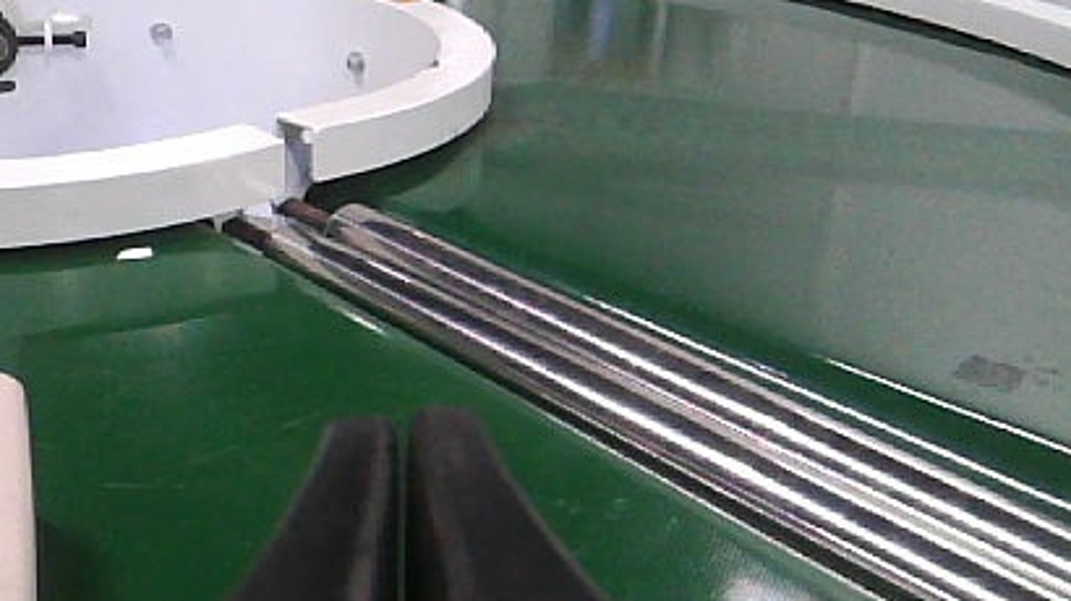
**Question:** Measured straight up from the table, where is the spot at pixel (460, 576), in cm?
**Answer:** 19.8

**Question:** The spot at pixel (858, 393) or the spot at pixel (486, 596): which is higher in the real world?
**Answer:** spot at pixel (486, 596)

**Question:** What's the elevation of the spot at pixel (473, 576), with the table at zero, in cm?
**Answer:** 19.9

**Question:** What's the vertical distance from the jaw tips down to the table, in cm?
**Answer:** 18.6

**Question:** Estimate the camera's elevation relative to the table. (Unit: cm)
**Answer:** 25.5

